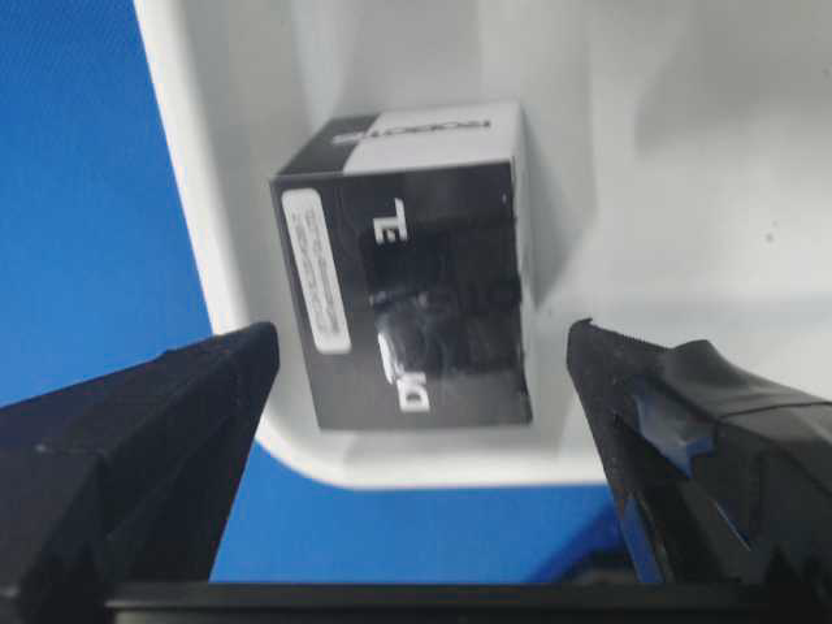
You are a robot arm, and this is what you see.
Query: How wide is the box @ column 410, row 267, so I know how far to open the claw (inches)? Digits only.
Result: 1.8
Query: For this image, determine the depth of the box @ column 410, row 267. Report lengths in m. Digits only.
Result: 0.163
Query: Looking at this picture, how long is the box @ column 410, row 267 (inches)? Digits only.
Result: 2.9
